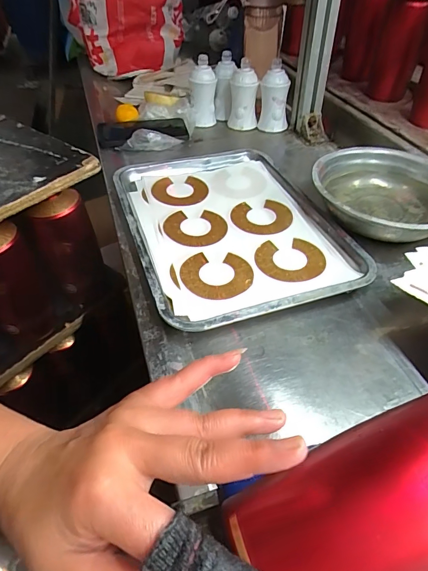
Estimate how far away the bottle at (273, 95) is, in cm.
71.9
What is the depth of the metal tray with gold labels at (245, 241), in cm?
50.4
